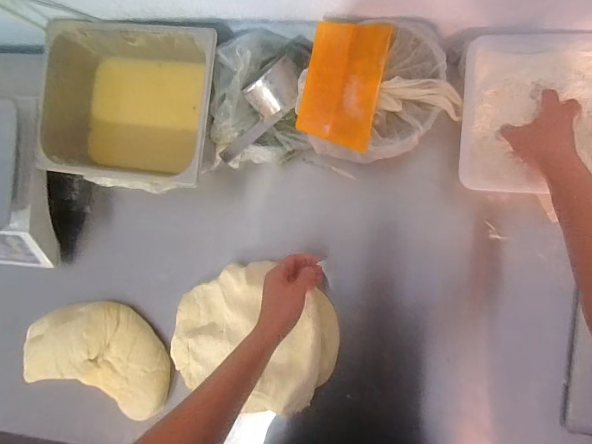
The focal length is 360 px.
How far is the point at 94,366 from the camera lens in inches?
29.82

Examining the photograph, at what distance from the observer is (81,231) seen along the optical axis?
0.830 m

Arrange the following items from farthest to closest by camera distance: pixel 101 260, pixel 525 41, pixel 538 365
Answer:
pixel 101 260 → pixel 538 365 → pixel 525 41

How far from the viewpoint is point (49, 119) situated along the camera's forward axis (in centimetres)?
73.1

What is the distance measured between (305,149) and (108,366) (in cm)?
58.0

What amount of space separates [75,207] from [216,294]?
36.9 cm

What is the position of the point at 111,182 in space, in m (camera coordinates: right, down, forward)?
(-0.358, -0.077, 0.755)

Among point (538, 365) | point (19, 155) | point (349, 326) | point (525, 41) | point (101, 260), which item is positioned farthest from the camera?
point (349, 326)

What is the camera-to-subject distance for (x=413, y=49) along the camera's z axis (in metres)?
0.537

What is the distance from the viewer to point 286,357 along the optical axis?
2.153 ft

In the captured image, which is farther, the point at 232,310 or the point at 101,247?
the point at 101,247

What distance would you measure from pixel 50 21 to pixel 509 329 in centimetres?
101.3

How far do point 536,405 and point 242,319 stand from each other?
1.811ft

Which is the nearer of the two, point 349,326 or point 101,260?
point 101,260

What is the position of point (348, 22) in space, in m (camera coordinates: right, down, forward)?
(0.083, -0.306, 0.554)

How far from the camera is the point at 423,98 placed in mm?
539

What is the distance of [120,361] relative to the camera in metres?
0.738

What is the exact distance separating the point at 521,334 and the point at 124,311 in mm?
772

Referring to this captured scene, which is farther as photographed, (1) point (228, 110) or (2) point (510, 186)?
(1) point (228, 110)

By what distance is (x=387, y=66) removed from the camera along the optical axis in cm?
55.5

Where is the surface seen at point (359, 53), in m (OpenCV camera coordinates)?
(0.099, -0.258, 0.550)

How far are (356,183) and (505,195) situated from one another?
526 mm

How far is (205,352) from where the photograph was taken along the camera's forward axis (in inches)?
27.36
